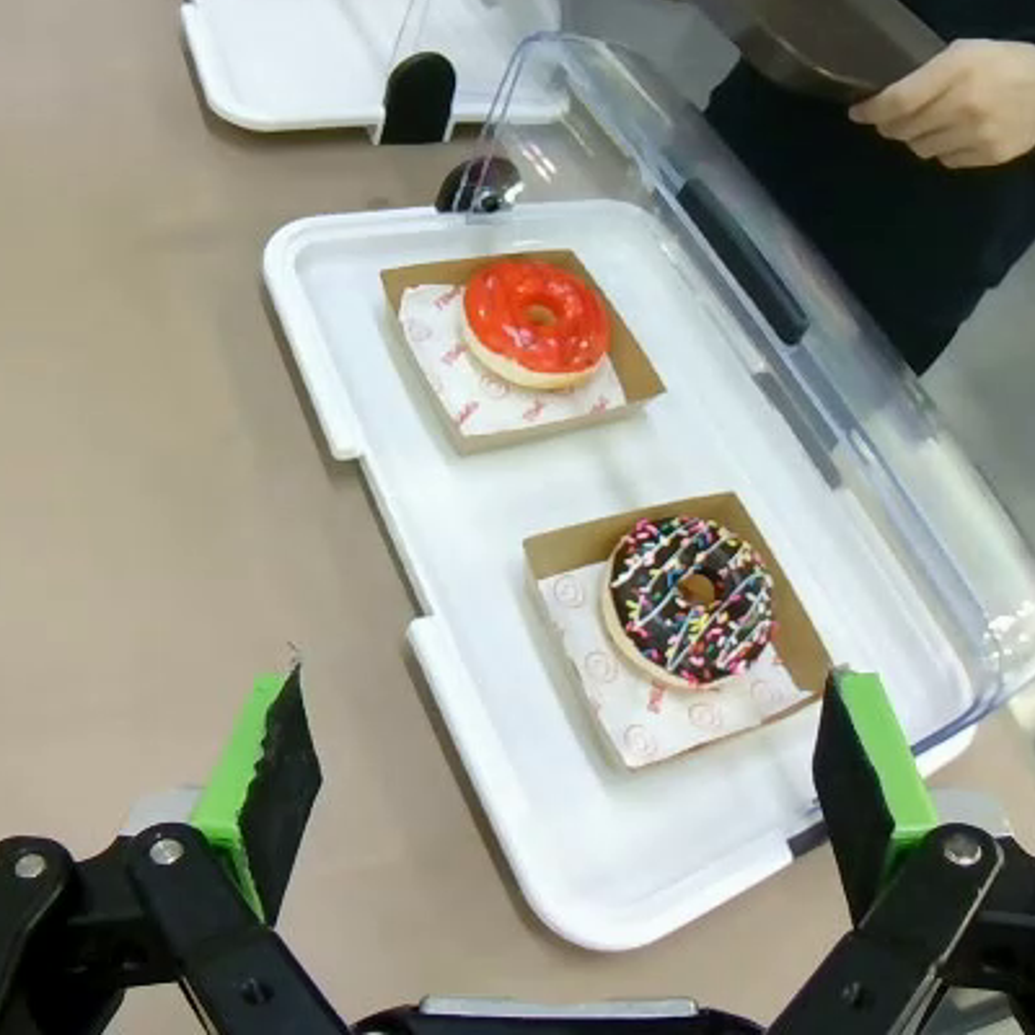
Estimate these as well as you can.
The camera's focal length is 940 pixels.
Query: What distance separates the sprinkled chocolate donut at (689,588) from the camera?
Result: 474mm
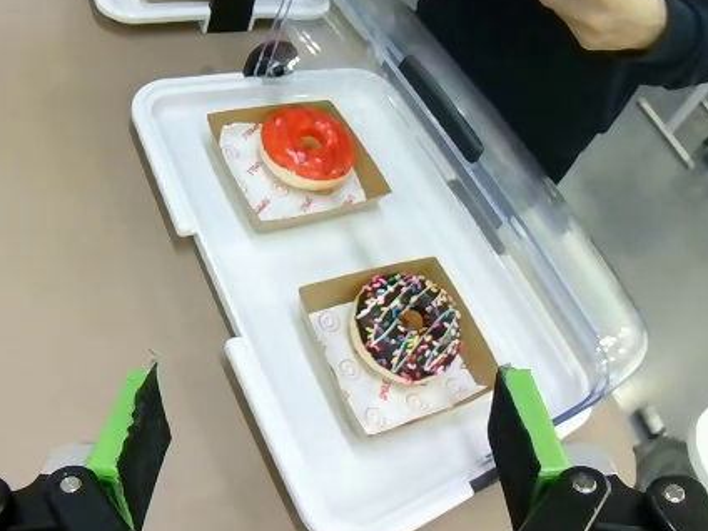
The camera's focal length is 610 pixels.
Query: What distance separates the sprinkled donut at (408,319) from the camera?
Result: 474mm
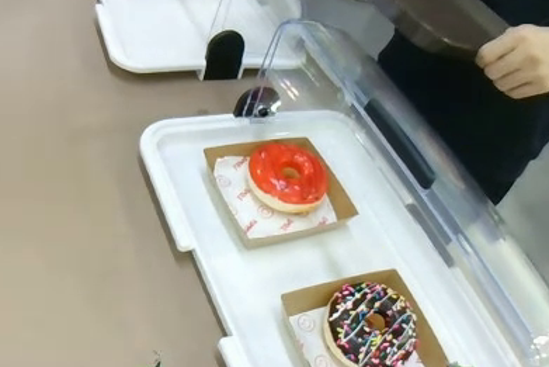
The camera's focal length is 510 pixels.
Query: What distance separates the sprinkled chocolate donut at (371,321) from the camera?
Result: 474mm
